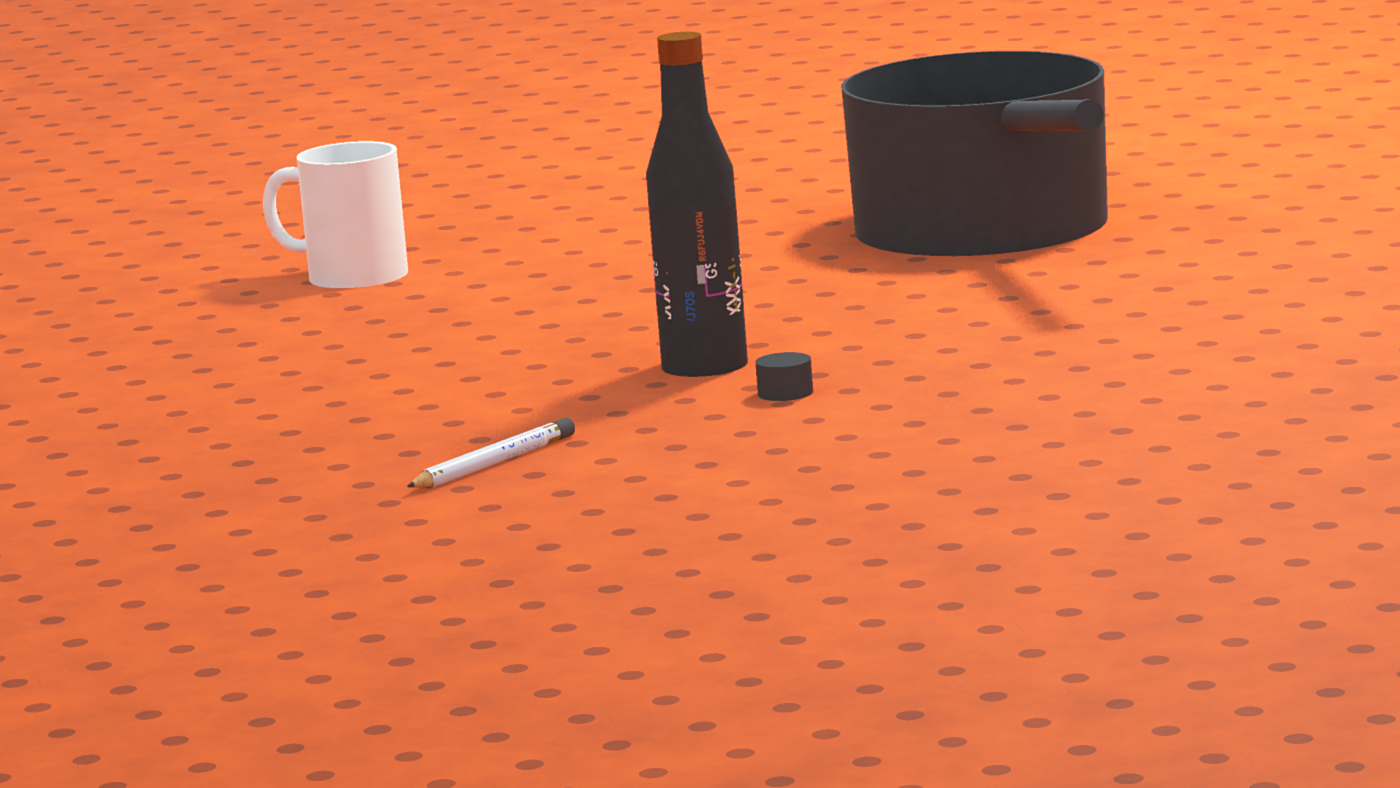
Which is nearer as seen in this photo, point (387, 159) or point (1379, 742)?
point (1379, 742)

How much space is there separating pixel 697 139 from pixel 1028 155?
37.7 centimetres

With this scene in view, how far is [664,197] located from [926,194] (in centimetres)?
35.1

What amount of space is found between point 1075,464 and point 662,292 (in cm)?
38.6

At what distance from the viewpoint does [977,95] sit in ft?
11.22

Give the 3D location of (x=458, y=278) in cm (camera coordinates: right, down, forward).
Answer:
(-18.3, -8.7, 331.1)

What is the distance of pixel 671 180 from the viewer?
2.95 meters

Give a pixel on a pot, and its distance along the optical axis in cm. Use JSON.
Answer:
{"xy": [977, 152], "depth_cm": 323.3}

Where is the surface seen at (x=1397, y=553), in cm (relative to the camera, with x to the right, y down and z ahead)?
(40.0, 9.1, 250.5)

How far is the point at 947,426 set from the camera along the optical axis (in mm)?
2825

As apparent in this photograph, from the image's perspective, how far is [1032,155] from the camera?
10.634 ft

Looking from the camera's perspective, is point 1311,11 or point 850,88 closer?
point 850,88

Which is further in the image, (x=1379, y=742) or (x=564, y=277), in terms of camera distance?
(x=564, y=277)

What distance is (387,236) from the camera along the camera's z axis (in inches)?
130.25

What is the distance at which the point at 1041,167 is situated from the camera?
324.7cm

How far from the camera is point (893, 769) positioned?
2.23 meters

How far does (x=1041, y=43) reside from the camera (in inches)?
157.86

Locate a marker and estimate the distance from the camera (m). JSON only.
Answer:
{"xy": [494, 454], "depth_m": 2.812}

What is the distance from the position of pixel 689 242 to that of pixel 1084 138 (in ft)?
1.43
